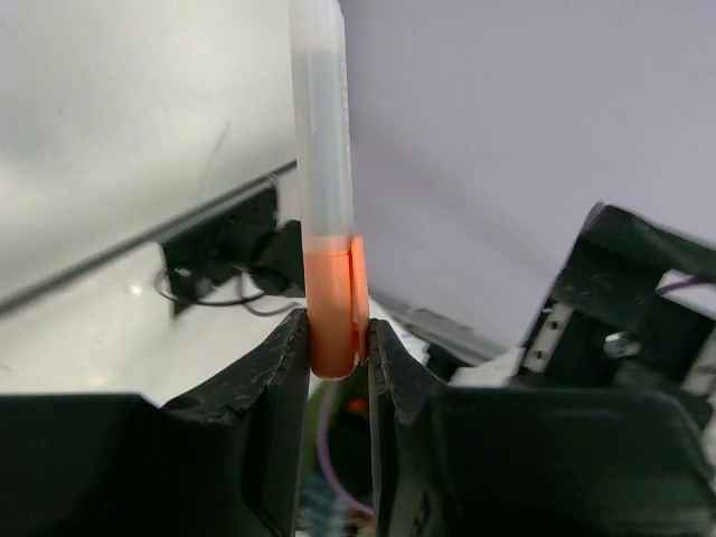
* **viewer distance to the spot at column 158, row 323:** 522 millimetres
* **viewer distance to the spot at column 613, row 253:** 235 millimetres
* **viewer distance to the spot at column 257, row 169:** 588 millimetres
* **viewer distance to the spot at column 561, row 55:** 540 millimetres
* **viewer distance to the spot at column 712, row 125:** 501 millimetres
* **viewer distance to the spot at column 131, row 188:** 426 millimetres
